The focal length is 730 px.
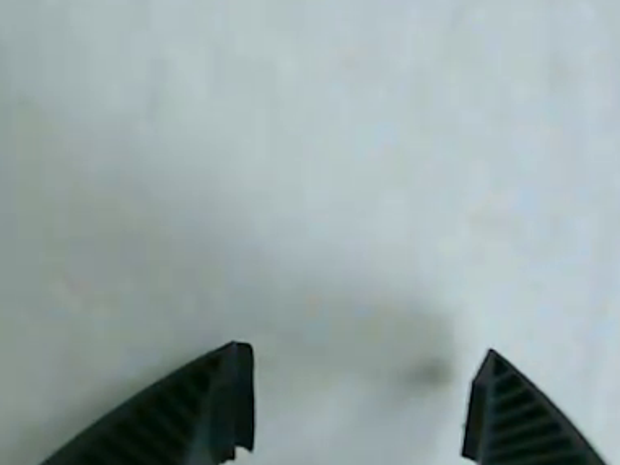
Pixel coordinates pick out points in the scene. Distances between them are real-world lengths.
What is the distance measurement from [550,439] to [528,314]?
3.5 cm

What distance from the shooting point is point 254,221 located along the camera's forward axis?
12.7cm

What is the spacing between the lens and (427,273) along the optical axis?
0.130 m

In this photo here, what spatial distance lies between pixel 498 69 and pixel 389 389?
0.060m

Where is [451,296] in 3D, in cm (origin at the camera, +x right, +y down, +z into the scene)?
(2.5, 1.2, 13.1)

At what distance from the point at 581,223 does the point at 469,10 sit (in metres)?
0.043

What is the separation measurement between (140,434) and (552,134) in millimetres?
86

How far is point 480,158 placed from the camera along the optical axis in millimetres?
131

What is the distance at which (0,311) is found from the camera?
123 mm

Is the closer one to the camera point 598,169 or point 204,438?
point 204,438

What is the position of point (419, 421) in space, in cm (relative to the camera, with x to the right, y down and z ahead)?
(2.0, 3.4, 13.1)

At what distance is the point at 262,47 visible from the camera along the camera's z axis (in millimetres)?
126

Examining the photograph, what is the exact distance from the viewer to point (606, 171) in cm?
13.3

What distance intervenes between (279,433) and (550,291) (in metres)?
0.055

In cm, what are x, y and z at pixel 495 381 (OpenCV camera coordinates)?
(2.9, 2.3, 11.5)

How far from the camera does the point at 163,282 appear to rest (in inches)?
4.95

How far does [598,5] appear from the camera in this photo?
0.433ft

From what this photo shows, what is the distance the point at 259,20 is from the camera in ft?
0.413

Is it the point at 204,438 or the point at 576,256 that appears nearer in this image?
the point at 204,438

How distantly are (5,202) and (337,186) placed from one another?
0.184 feet
